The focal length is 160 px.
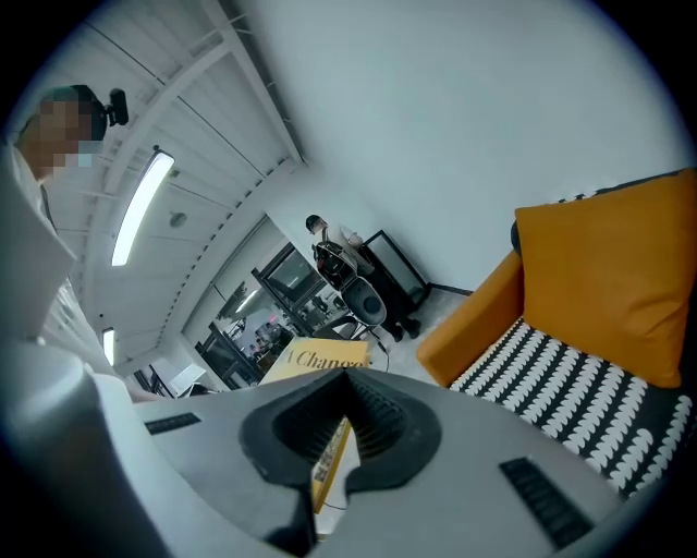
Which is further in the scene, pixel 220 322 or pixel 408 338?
pixel 220 322

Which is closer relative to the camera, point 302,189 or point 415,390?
point 415,390

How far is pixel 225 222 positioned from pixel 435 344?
3071 mm

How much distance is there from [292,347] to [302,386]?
247 millimetres

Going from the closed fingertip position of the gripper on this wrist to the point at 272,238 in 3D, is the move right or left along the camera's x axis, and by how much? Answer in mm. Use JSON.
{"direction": "left", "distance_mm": 1246}

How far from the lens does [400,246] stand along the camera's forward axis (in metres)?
1.826

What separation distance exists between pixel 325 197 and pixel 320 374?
2.472m

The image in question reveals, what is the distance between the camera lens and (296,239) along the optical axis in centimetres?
227.2

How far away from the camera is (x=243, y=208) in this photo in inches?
86.75

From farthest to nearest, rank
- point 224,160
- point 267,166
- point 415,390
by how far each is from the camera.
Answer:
point 267,166
point 224,160
point 415,390

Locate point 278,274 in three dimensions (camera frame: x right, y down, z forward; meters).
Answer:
(-1.172, -0.104, 2.574)

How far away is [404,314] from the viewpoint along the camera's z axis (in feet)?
5.118

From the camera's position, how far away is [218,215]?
78.03 inches

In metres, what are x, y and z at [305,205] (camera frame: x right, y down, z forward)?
(-0.642, -1.089, 2.225)

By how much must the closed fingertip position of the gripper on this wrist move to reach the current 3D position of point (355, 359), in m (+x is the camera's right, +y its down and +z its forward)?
(0.016, 0.074, 0.144)

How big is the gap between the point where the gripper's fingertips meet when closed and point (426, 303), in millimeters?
1988

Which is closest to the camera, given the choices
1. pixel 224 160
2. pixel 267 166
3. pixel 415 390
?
pixel 415 390

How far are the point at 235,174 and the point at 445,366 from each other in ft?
8.975

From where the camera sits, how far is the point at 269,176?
7.048 feet

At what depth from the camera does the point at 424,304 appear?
73.43 inches

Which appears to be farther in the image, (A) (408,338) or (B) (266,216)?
(B) (266,216)

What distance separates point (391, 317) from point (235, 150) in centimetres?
255.0

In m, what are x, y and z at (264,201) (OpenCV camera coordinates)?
(-1.308, -1.213, 2.210)

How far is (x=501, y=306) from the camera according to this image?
0.455 m

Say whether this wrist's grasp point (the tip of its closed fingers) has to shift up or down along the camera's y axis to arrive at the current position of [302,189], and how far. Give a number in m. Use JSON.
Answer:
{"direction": "up", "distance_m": 1.403}

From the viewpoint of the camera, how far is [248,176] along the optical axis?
1863 mm

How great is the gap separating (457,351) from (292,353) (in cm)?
52.9
